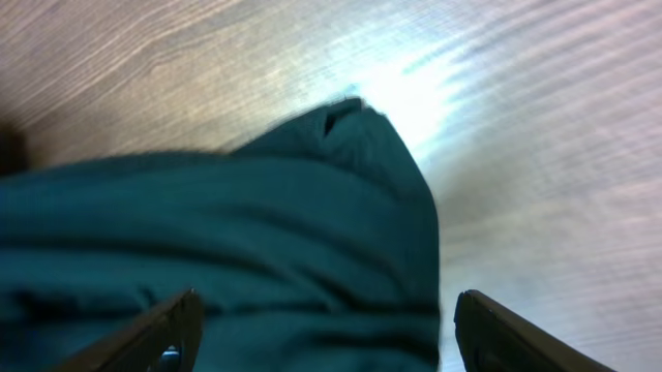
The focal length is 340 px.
> how far forward must the claw go to be level with the dark fabric at 286,225
Give it in cm. Digits only.
15.2
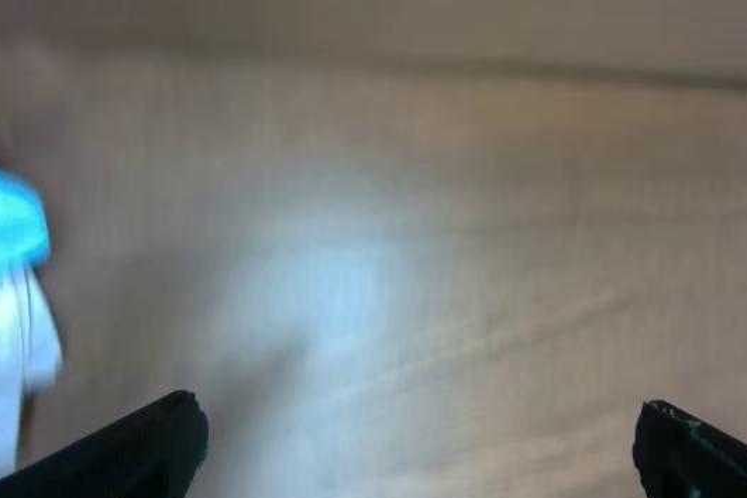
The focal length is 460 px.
> how far forward must the claw go to be level with the blue cloth at 6,217
Give it in cm. Digits only.
16.2
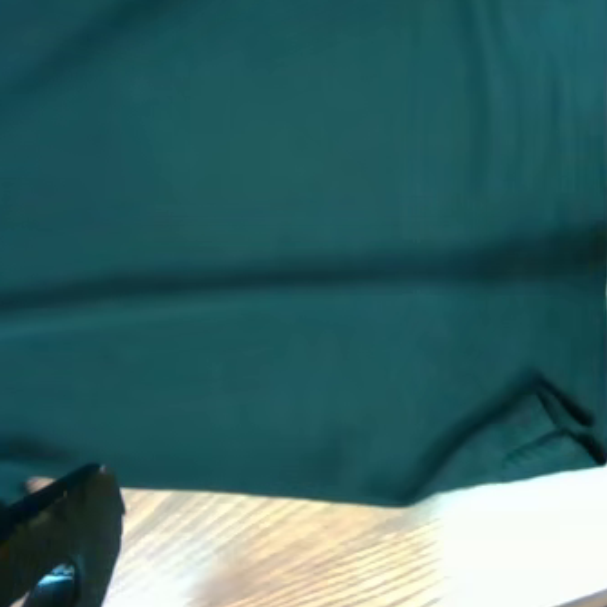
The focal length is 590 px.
> how far forward must the claw go to be level with the dark fabric at 207,185
Give it in cm. Digits only.
23.2
